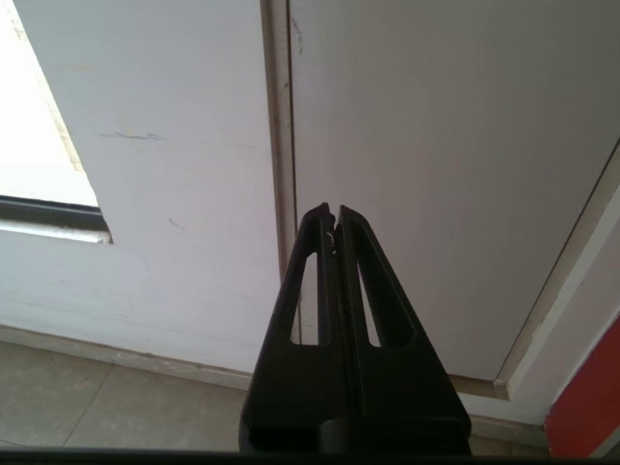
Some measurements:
What is the depth value of the point at (589, 298)? In metres, please. Digits only.

0.803

Which is at less depth: the point at (202, 68) or the point at (457, 265)?

point at (202, 68)

What depth would a depth sensor at the camera report for the point at (320, 177)? In metres, please. Digits only.

0.800

How far are the point at (202, 68) and the point at (478, 21) from each other? In metres, please. Digits only.

0.414

